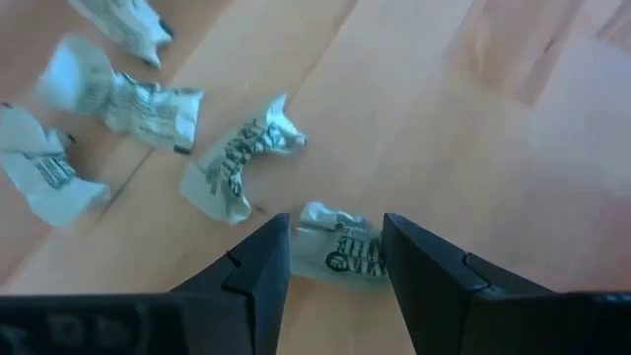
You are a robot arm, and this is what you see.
**Which of the spot at pixel (94, 253) and the spot at pixel (270, 272) is at the greater distance from the camera?
a. the spot at pixel (94, 253) b. the spot at pixel (270, 272)**
a

**How long would a straight line from the spot at pixel (595, 283) to the spot at pixel (282, 89) be?
a. 6.3 centimetres b. 13.6 centimetres**
b

**Where along the depth axis is the spot at pixel (27, 257), counting from the camera?
a. 7.6 centimetres b. 3.7 centimetres c. 5.3 centimetres d. 10.8 centimetres**
d

**How far is the spot at pixel (282, 89) from me, looking through this camera?
a. 12.6 centimetres b. 7.6 centimetres**
a

**If you stretched a string from the spot at pixel (43, 91) straight to the spot at pixel (270, 272), how long would it be?
a. 10.0 centimetres b. 4.7 centimetres c. 6.8 centimetres d. 14.5 centimetres**
a

**how far the spot at pixel (287, 144) from the spot at pixel (27, 257)
a. 4.5 centimetres b. 9.6 centimetres**
b

**The spot at pixel (287, 144) — depth?
a. 6.8 centimetres b. 3.9 centimetres c. 11.6 centimetres**
c

